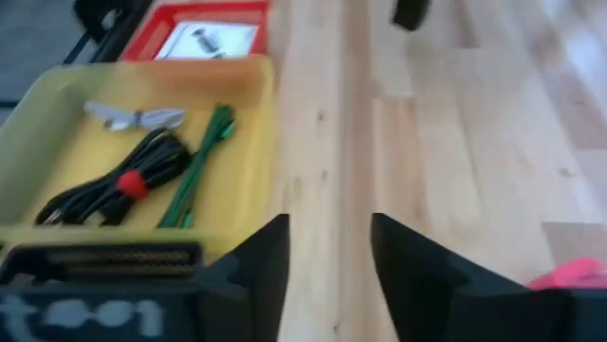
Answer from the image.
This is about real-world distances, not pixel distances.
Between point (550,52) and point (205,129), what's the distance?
16.0 inches
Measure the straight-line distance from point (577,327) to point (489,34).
17.3 inches
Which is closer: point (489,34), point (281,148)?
point (281,148)
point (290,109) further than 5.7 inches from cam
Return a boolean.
true
